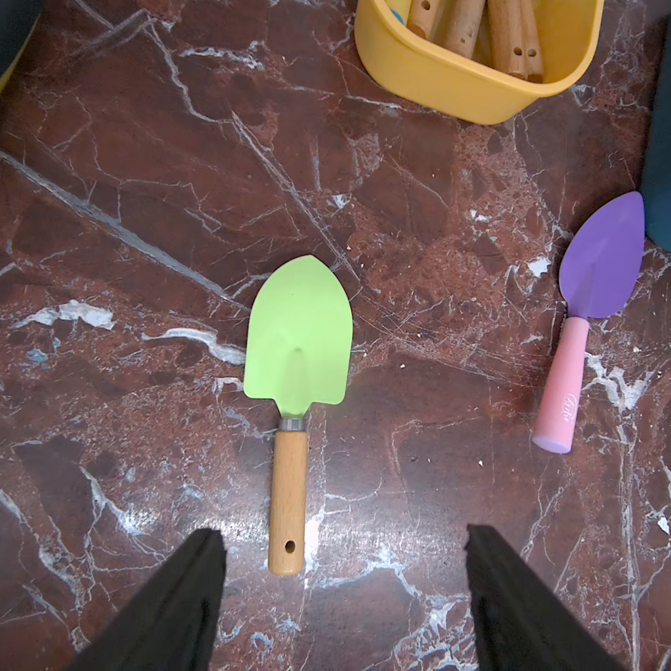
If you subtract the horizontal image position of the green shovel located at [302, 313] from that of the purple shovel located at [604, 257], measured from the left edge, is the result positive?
yes

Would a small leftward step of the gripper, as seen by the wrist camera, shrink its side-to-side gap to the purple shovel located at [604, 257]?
no

